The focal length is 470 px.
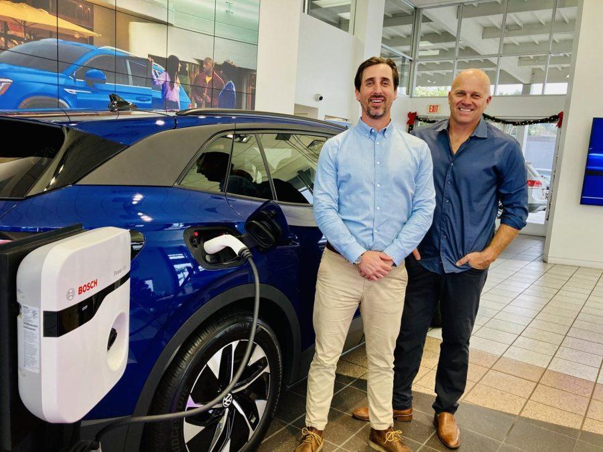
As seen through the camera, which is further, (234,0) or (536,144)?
(536,144)

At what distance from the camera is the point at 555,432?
2.50m

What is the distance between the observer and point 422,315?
7.75ft

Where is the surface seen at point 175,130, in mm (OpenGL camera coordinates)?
(-456, 346, -1702)

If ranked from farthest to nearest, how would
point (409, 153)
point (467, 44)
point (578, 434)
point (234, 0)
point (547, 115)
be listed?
point (467, 44) → point (547, 115) → point (234, 0) → point (578, 434) → point (409, 153)

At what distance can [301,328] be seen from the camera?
2.19 m

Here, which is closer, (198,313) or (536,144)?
(198,313)

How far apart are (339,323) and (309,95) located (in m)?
8.69

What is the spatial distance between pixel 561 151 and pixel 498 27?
22.2ft

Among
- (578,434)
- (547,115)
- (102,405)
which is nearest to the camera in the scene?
(102,405)

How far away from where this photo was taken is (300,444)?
2090 mm

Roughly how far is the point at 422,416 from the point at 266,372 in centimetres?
109

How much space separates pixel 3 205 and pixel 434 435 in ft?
7.02

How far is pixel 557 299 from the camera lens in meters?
5.34

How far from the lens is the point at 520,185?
85.7 inches

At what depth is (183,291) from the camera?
1503 mm

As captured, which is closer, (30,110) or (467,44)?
(30,110)

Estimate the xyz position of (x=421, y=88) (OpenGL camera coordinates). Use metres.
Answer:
(3.53, 4.05, -13.82)

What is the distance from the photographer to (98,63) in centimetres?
564

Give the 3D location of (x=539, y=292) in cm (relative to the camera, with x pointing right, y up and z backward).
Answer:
(282, -79, -559)

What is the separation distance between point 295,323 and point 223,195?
2.27 feet

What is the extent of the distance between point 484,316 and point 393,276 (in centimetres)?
289

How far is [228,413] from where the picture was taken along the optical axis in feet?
5.81
